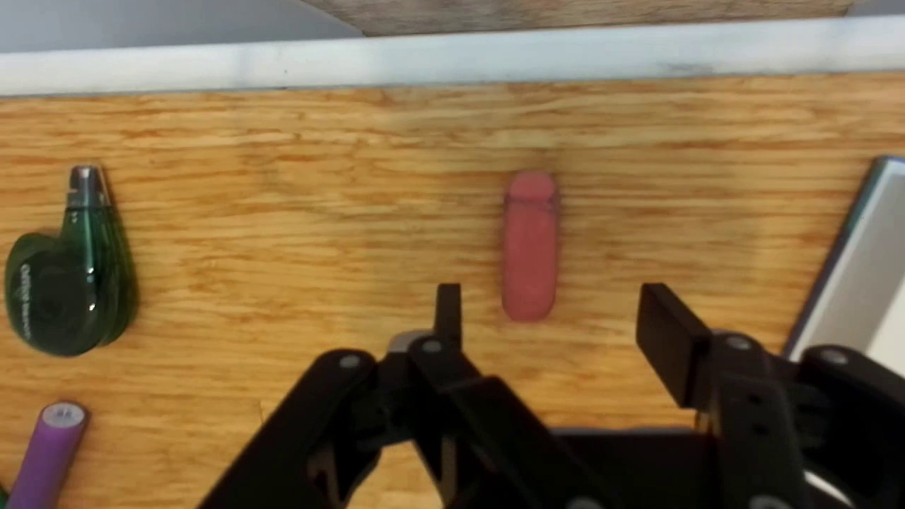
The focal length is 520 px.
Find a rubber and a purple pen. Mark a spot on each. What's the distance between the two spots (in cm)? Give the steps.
Rubber: pixel (531, 247), depth ≈ 18.7 cm
Purple pen: pixel (52, 452), depth ≈ 25.3 cm
Difference across the image ≈ 24.5 cm
Depth difference = 25.3 - 18.7 = 6.6 cm
Distance = √(difference across the image² + depth difference²) = √(24.5² + 6.6²) = 25.4 cm
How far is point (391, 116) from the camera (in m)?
0.20
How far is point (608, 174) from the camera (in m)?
0.19
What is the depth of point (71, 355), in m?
0.22
